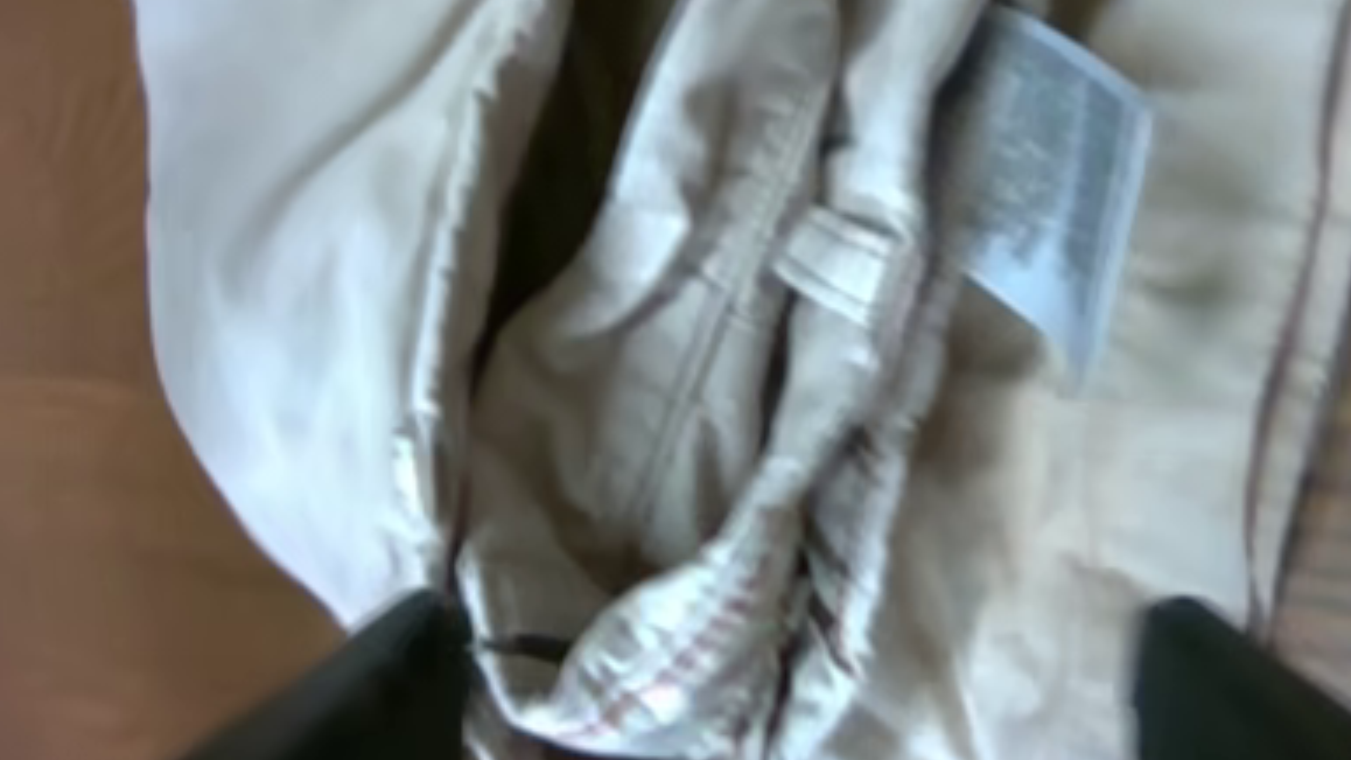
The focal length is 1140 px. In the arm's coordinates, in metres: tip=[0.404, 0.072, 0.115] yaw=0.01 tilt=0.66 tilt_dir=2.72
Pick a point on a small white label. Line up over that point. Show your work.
Small white label: pixel (1030, 89)
Spot straight below the gripper: (1211, 350)
Error right in the image ≈ -0.019 m
Error up in the image ≈ 0.044 m
Image right, in the arm's axes = (cos(yaw), sin(yaw)) = (cos(0.01), sin(0.01)) = (1.000, 0.010)
Image up, in the arm's axes = (-sin(yaw), cos(yaw)) = (-0.010, 1.000)
Move = error right × image right + error up × image up = -0.019 × (1.000, 0.010) + 0.044 × (-0.010, 1.000) = (-0.019, 0.044) m
Goal = tip + move = (0.404, 0.072) + (-0.019, 0.044) = (0.385, 0.116) m
Length of the move = √((-0.019)² + 0.044²) = 0.048 m
Already lined up (within 0.02 m)? 0.048 ≥ 0.02, so no
